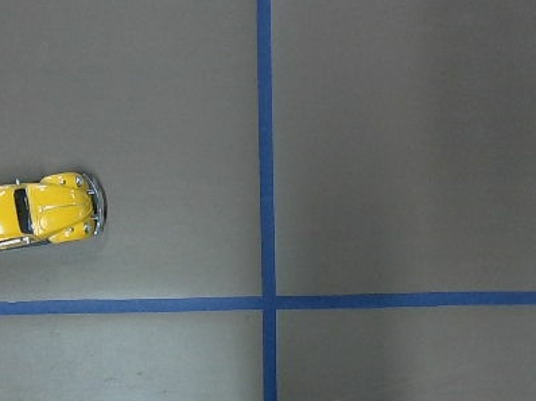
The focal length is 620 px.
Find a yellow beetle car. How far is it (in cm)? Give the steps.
Location: (61, 207)
Endpoints: (9, 185), (19, 246)
Apparent span = sqrt((19 - 9)^2 + (246 - 185)^2) = 62 px
True span: about 4.2 cm
Depth = focal length * true span / apparent span = 620 * 4.2 / 62 = 42.0 cm
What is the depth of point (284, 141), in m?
0.451
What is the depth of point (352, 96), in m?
0.448
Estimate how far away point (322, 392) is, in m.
0.464
